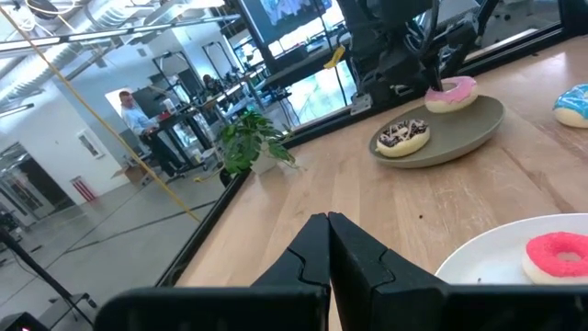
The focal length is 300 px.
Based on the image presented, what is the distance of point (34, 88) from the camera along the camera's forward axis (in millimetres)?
4080

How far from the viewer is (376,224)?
35.1 cm

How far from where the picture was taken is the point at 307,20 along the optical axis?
1.227 metres

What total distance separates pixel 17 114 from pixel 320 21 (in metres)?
4.866

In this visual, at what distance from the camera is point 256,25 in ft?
3.546

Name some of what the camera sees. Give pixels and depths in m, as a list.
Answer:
- speckled chocolate donut [402,136]: 0.446 m

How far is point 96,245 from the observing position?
3.372m

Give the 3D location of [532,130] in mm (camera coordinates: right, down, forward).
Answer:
(289, -47, 361)

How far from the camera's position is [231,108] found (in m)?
3.976

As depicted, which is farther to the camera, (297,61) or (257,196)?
(297,61)

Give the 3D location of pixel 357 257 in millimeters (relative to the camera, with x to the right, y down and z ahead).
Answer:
(14, 21, 70)

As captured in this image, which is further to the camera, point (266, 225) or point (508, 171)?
point (266, 225)

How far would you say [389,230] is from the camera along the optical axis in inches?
13.05

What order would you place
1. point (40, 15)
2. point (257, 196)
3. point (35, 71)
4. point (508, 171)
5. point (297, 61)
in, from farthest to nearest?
1. point (35, 71)
2. point (40, 15)
3. point (297, 61)
4. point (257, 196)
5. point (508, 171)

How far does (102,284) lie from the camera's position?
2404mm

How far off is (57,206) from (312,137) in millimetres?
5185

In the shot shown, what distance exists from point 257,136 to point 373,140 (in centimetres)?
25.3

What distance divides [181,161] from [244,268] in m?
3.741
